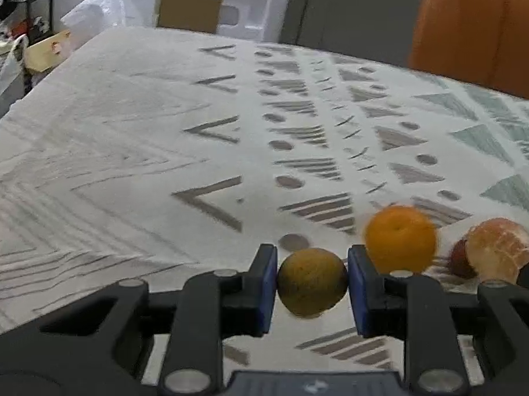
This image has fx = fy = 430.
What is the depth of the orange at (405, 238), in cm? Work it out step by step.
Actual size ≈ 4.0 cm
Edges: (364, 238), (436, 239)
Apparent size = √((436 − 364)² + (239 − 238)²) = 72 px
Depth = focal length × actual size / apparent size = 430 × 4.0 / 72 = 23.9 cm
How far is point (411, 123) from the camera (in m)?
0.40
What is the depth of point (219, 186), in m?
0.26
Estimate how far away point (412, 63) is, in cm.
69.7
